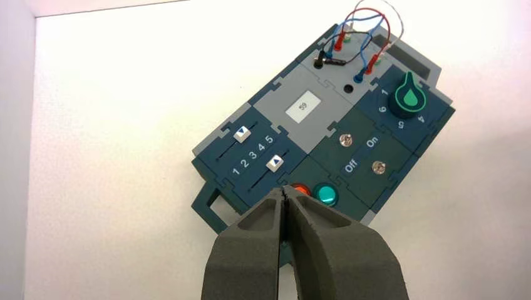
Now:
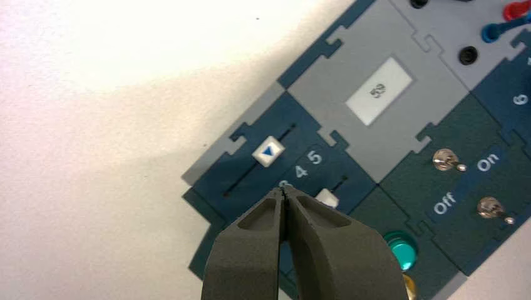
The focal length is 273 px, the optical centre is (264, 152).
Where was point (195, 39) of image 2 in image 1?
[203, 97]
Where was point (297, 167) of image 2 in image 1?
[259, 144]
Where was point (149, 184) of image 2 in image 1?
[166, 183]
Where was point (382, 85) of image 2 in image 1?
[305, 103]
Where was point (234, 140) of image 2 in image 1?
[223, 130]
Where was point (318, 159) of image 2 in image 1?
[271, 140]
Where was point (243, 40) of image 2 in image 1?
[231, 97]
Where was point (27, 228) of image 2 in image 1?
[75, 215]
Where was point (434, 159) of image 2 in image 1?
[340, 140]
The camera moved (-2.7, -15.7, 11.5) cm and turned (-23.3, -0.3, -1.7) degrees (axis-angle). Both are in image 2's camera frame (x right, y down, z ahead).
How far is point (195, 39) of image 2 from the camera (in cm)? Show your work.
In image 1: (203, 97)
Lens distortion: small
Without the rotation = (203, 97) rotated by (23.3, 0.3, 1.7) degrees = (197, -39)
Disparity in y = -39 - 39 = -78 px
Pixels from centre = -39 - 152 = -191 px
Depth = (focal length * move down - pixels from centre * move ahead) / disparity = (273 * (-15.7) - (-191) * 11.5) / (-78) = (-4286.1 - (-2196.5)) / (-78) = -2089.6 / (-78) = 26.8 cm
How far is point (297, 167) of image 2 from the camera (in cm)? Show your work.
In image 1: (259, 144)
Lens distortion: small
Without the rotation = (259, 144) rotated by (23.3, 0.3, 1.7) degrees = (262, 25)
Disparity in y = 25 - 167 = -142 px
Pixels from centre = 25 - 152 = -127 px
Depth = (focal length * move down - pixels from centre * move ahead) / disparity = (273 * (-15.7) - (-127) * 11.5) / (-142) = (-4286.1 - (-1460.5)) / (-142) = -2825.6 / (-142) = 19.9 cm
